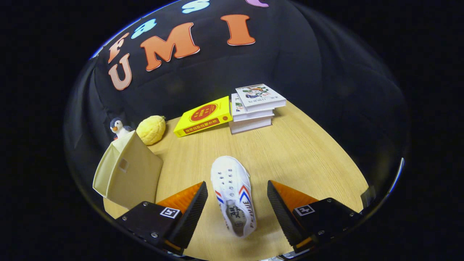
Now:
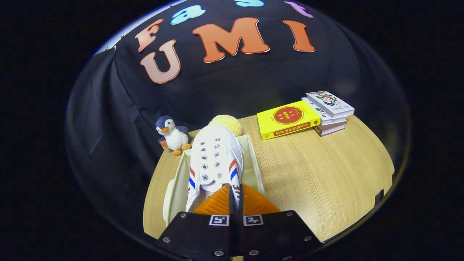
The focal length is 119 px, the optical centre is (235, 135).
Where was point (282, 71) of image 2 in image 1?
[215, 69]
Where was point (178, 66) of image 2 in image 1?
[130, 75]
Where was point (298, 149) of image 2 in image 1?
[200, 147]
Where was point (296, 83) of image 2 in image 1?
[233, 78]
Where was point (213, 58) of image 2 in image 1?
[153, 67]
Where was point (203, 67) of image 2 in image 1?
[147, 74]
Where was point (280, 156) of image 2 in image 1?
[181, 153]
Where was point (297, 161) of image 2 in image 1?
[192, 159]
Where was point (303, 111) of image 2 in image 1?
[218, 107]
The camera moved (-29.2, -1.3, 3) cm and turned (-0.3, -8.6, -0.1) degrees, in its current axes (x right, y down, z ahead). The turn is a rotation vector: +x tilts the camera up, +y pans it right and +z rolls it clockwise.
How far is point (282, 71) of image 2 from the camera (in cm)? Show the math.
Same point in image 1: (215, 69)
Lens distortion: too large to triangulate
Depth ~ 53.5 cm
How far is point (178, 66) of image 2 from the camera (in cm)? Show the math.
Same point in image 1: (130, 75)
Lens distortion: too large to triangulate
Depth ~ 51.6 cm
